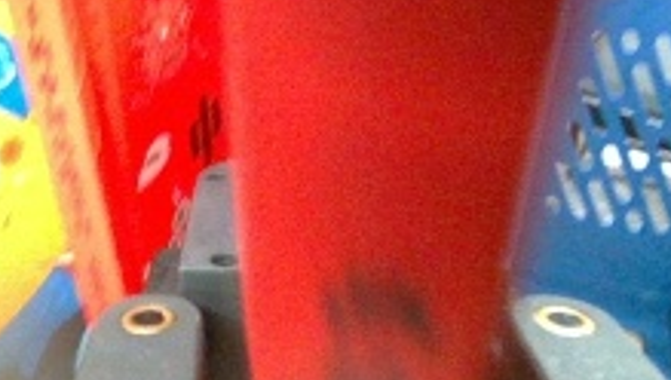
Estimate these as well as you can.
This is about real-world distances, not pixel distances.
1. How far does the spot at pixel (102, 301) sit from the spot at pixel (142, 317)? A rough figure will do. Answer in a sentence.
The distance separating the spot at pixel (142, 317) and the spot at pixel (102, 301) is roughly 52 mm.
2. The spot at pixel (620, 90) farther than the spot at pixel (65, 117) by? A rough figure will do. Answer in a sentence.
Subtracting the depth of the spot at pixel (65, 117) from that of the spot at pixel (620, 90) gives 156 mm.
3. Checking: how far is the spot at pixel (102, 301) from my camera right now? A rough figure will do. Answer in a sentence.
Measured from the camera, the spot at pixel (102, 301) is 119 mm away.
